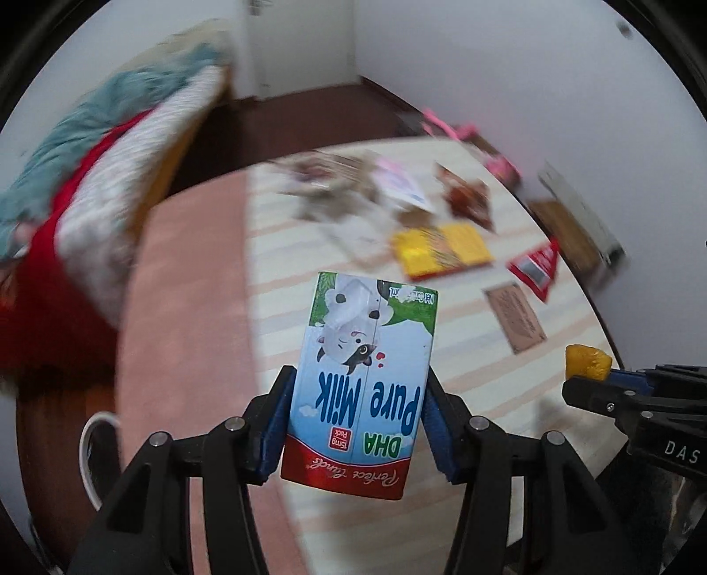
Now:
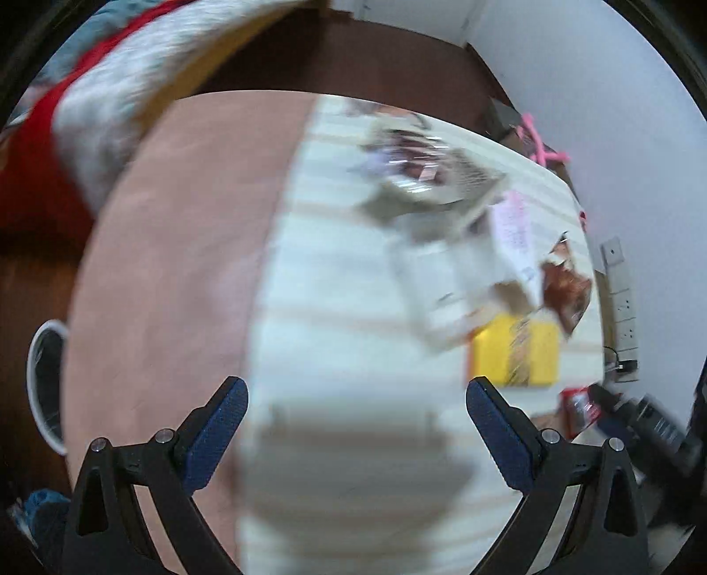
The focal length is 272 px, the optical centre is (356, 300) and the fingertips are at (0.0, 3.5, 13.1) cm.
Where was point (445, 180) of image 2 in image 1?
[336, 175]
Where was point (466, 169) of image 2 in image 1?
[345, 161]
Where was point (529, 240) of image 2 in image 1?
[412, 181]
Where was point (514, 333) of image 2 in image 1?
[428, 238]
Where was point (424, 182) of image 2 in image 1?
[323, 181]
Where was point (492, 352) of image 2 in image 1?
[414, 255]
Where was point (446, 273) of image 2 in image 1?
[364, 226]
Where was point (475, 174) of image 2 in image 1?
[346, 162]
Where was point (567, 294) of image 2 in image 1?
[465, 200]
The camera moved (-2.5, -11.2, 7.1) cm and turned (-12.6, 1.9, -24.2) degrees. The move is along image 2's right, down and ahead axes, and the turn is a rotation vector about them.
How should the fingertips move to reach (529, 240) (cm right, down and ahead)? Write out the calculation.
In image 1: (412, 181)
Lens distortion: large, but it has little effect on this depth
Without the rotation = (412, 181) rotated by (12.6, -1.9, 24.2) degrees = (471, 142)
Shift in y = 142 - 240 = -98 px
Pixels from centre = 142 - 300 = -158 px
Depth = (focal length * move down - pixels from centre * move ahead) / shift = (272 * (-11.2) - (-158) * 7.1) / (-98) = (-3046.4 - (-1121.8)) / (-98) = -1924.6 / (-98) = 19.6 cm
Right of the camera: about 15.0 cm
Down from the camera: about -5.2 cm
From the fingertips = (right, down, depth) - fingertips = (15.0, -5.2, 19.6) - (0.0, 3.5, 13.1) = (15.0, -8.7, 6.5) cm
Would closing now pinch that exact spot? no
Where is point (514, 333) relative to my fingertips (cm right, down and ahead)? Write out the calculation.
In image 1: (428, 238)
Lens distortion: large, but it has little effect on this depth
Without the rotation = (428, 238) rotated by (12.6, -1.9, 24.2) degrees = (456, 210)
Shift in y = 210 - 333 = -123 px
Pixels from centre = 210 - 300 = -90 px
Depth = (focal length * move down - pixels from centre * move ahead) / shift = (272 * (-11.2) - (-90) * 7.1) / (-123) = (-3046.4 - (-639)) / (-123) = -2407.4 / (-123) = 19.6 cm
Right of the camera: about 13.1 cm
Down from the camera: about 2.7 cm
From the fingertips = (right, down, depth) - fingertips = (13.1, 2.7, 19.6) - (0.0, 3.5, 13.1) = (13.1, -0.8, 6.5) cm
Would closing now pinch that exact spot? no
